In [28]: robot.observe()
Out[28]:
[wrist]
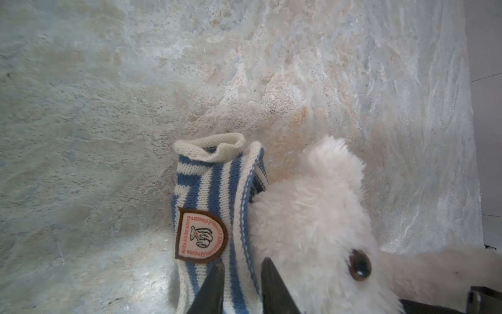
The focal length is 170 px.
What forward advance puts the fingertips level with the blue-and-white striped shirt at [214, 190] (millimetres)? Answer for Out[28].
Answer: 36 mm
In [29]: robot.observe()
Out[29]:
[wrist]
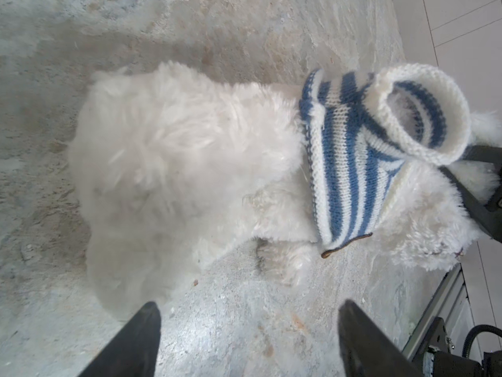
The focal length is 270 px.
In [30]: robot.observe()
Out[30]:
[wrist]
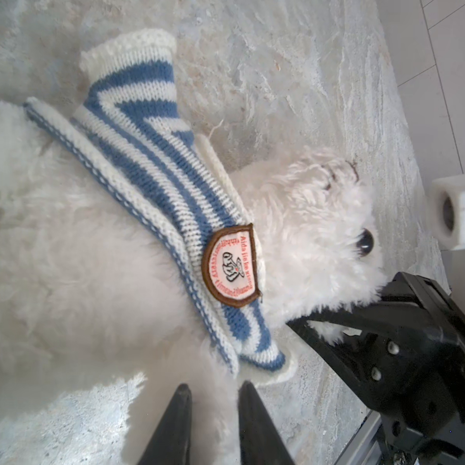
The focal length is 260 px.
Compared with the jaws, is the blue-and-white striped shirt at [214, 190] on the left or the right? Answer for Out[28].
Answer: left
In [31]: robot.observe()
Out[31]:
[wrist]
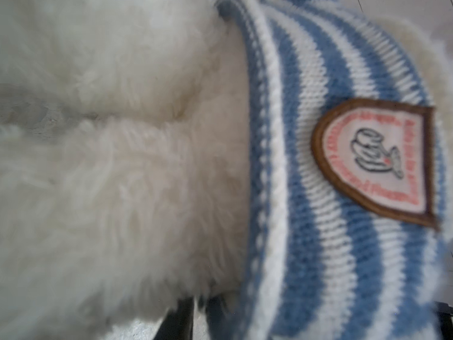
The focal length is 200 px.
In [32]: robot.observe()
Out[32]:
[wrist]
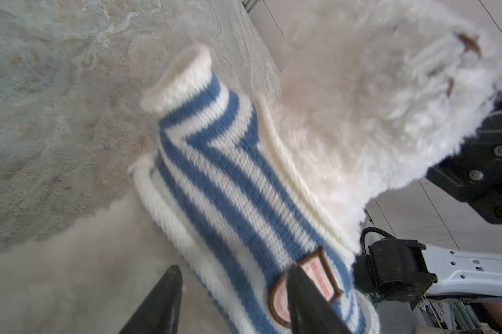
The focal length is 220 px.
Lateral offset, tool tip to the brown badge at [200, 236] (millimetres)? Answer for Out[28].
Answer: 26 mm to the left
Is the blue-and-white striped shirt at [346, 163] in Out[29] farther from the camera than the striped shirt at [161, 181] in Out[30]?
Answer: yep
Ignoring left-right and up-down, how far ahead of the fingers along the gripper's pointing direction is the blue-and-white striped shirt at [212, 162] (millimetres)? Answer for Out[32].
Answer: 27 mm
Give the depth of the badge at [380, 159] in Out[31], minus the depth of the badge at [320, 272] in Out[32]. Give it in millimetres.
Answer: -38 mm
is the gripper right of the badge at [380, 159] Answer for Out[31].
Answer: nope
